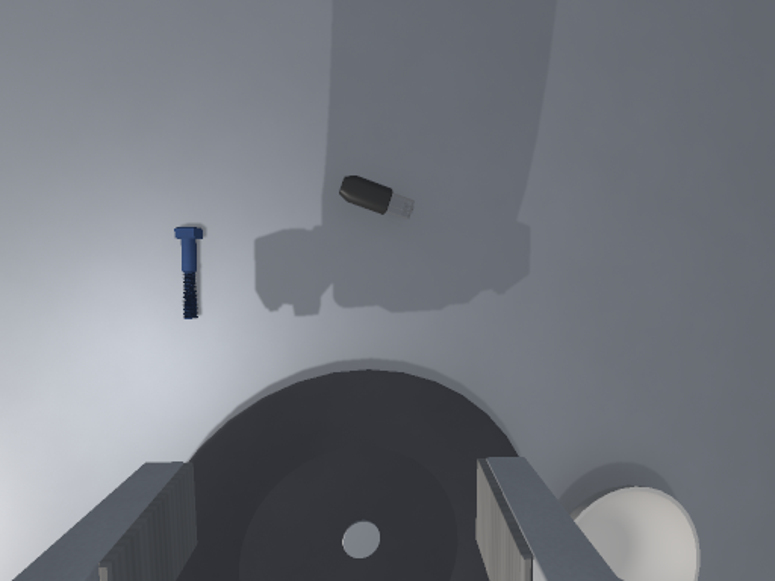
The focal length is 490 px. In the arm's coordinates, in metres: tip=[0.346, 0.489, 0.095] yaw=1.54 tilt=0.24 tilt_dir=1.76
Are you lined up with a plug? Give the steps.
Plug: at (374, 197)
Where the gripper would land: (291, 356)
Error right in the picture ≈ 0.049 m
Error up in the picture ≈ 0.094 m
Picture right, in the arm's axes = (cos(yaw), sin(yaw)) = (cos(1.54), sin(1.54)) = (0.031, 1.000)
Picture up, in the arm's axes = (-sin(yaw), cos(yaw)) = (-1.000, 0.031)
Move = error right × picture right + error up × picture up = 0.049 × (0.031, 1.000) + 0.094 × (-1.000, 0.031) = (-0.092, 0.052) m
New position = tip + move = (0.346, 0.489) + (-0.092, 0.052) = (0.254, 0.541) m
Distance to move = √((-0.092)² + 0.052²) = 0.106 m
Lined up (within 0.02 m)? 0.106 ≥ 0.02, so no
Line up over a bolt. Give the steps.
Bolt: at (189, 267)
Where the gripper would land: (291, 356)
Error right in the picture ≈ -0.054 m
Error up in the picture ≈ 0.054 m
Picture right, in the arm's axes = (cos(yaw), sin(yaw)) = (cos(1.54), sin(1.54)) = (0.031, 1.000)
Picture up, in the arm's axes = (-sin(yaw), cos(yaw)) = (-1.000, 0.031)
Move = error right × picture right + error up × picture up = -0.054 × (0.031, 1.000) + 0.054 × (-1.000, 0.031) = (-0.056, -0.052) m
New position = tip + move = (0.346, 0.489) + (-0.056, -0.052) = (0.290, 0.437) m
Distance to move = √((-0.056)² + (-0.052)²) = 0.076 m
Lined up before moving (within 0.02 m)? 0.076 ≥ 0.02, so no
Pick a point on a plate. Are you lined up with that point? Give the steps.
Plate: at (342, 477)
Where the gripper would land: (291, 356)
Error right in the picture ≈ 0.029 m
Error up in the picture ≈ -0.076 m
Picture right, in the arm's axes = (cos(yaw), sin(yaw)) = (cos(1.54), sin(1.54)) = (0.031, 1.000)
Picture up, in the arm's axes = (-sin(yaw), cos(yaw)) = (-1.000, 0.031)
Move = error right × picture right + error up × picture up = 0.029 × (0.031, 1.000) + (-0.076) × (-1.000, 0.031) = (0.077, 0.027) m
New position = tip + move = (0.346, 0.489) + (0.077, 0.027) = (0.423, 0.516) m
Distance to move = √(0.077² + 0.027²) = 0.082 m
Lined up (within 0.02 m)? 0.082 ≥ 0.02, so no
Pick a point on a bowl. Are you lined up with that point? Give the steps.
Bowl: at (641, 533)
Where the gripper would land: (291, 356)
Error right in the picture ≈ 0.248 m
Error up in the picture ≈ -0.144 m
Picture right, in the arm's axes = (cos(yaw), sin(yaw)) = (cos(1.54), sin(1.54)) = (0.031, 1.000)
Picture up, in the arm's axes = (-sin(yaw), cos(yaw)) = (-1.000, 0.031)
Move = error right × picture right + error up × picture up = 0.248 × (0.031, 1.000) + (-0.144) × (-1.000, 0.031) = (0.152, 0.244) m
New position = tip + move = (0.346, 0.489) + (0.152, 0.244) = (0.498, 0.733) m
Distance to move = √(0.152² + 0.244²) = 0.287 m
Lined up (within 0.02 m)? 0.287 ≥ 0.02, so no
